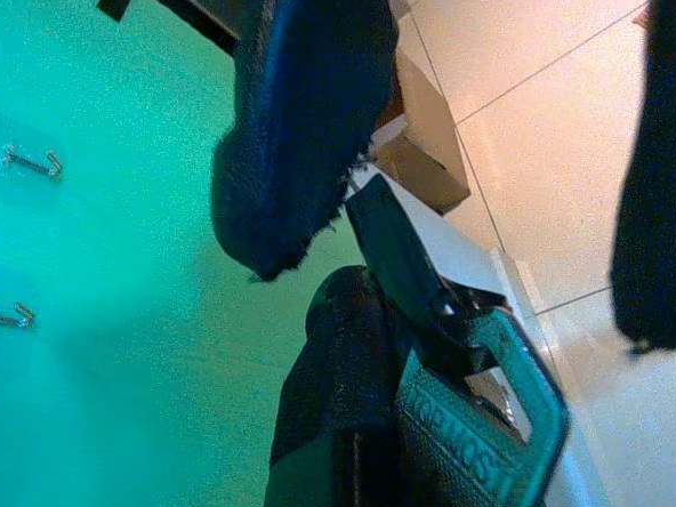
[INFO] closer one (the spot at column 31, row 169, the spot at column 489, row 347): the spot at column 489, row 347
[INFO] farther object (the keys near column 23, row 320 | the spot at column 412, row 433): the keys near column 23, row 320
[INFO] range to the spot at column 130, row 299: 10.0 inches
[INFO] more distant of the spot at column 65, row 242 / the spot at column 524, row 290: the spot at column 524, row 290
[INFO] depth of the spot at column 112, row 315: 9.5 inches
